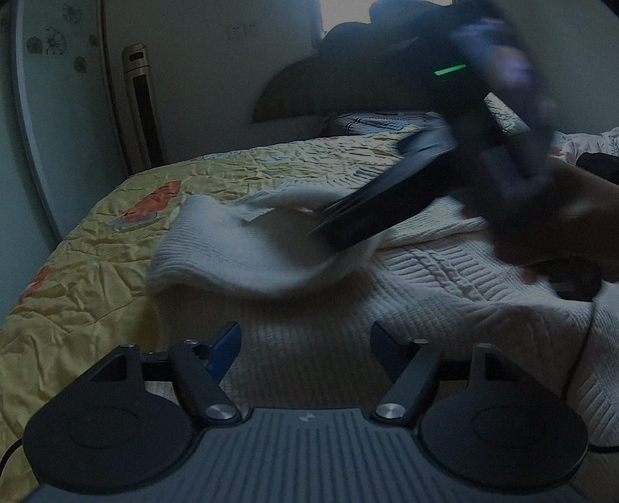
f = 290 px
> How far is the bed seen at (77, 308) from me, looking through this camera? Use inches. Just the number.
8.9
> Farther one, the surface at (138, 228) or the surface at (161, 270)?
surface at (138, 228)
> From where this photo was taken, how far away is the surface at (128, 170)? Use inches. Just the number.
50.5
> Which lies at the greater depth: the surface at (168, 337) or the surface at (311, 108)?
surface at (311, 108)
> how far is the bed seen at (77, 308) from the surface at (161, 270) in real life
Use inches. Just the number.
5.9
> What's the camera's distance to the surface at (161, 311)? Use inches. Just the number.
7.4
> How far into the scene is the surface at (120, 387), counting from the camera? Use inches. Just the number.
2.4
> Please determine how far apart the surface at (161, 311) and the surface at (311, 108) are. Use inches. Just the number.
58.0
